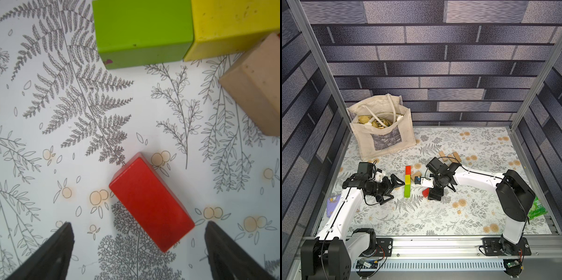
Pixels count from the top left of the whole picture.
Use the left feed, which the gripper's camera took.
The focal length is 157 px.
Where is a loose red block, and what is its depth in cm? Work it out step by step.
Pixel: (150, 201)
Edges: (133, 217), (168, 188)
Apparent size = √((168 - 133)² + (217 - 188)²) = 45 px
Actual size ≈ 3.1 cm
Depth = focal length × actual size / apparent size = 157 × 3.1 / 45 = 10.8 cm
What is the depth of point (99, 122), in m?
0.130
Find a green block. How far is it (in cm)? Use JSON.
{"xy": [140, 31], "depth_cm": 9.8}
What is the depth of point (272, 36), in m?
0.100
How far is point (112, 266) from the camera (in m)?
0.136
